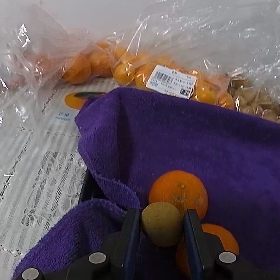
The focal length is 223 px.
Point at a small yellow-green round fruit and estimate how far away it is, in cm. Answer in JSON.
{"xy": [161, 222], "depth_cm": 11.0}
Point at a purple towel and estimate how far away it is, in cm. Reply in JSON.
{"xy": [236, 161], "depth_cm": 22.4}
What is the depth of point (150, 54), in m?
0.276
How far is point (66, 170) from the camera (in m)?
0.174
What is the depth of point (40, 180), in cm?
16.0
